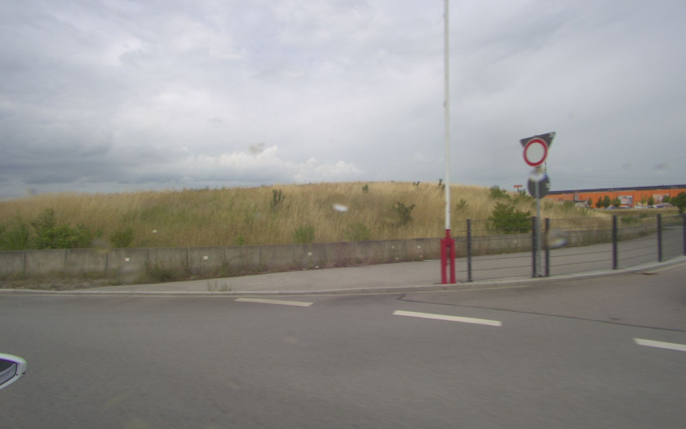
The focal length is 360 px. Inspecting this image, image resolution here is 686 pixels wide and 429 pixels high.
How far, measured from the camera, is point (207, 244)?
11.8m

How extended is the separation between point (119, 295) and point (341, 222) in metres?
10.5

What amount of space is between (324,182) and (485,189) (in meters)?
19.5

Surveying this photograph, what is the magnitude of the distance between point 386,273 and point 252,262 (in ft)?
13.0

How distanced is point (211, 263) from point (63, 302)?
3841mm

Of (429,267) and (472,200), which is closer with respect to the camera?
(429,267)

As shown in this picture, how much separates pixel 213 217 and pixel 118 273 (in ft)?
18.1

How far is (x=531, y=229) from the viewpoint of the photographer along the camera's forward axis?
57.3ft

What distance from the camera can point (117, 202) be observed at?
1550cm

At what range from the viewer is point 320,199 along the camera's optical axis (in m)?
20.9

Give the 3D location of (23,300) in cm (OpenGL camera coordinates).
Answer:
(-625, -162, -696)

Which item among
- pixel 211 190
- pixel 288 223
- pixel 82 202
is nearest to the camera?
pixel 288 223

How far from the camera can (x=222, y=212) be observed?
49.9ft

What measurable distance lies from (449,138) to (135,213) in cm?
1323

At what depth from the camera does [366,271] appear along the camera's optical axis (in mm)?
9607

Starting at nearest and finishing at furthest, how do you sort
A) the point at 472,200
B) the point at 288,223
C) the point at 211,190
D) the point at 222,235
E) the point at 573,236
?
1. the point at 222,235
2. the point at 288,223
3. the point at 573,236
4. the point at 211,190
5. the point at 472,200

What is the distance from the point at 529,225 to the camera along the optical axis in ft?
56.8

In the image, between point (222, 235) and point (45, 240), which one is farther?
point (222, 235)

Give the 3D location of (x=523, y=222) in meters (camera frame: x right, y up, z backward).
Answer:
(8.87, -0.39, -17.54)

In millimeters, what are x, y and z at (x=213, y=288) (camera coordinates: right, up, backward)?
(-2678, -1467, -7352)

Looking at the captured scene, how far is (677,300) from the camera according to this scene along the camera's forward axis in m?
6.03

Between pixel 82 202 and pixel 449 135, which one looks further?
pixel 82 202

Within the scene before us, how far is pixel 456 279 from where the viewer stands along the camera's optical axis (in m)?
7.69
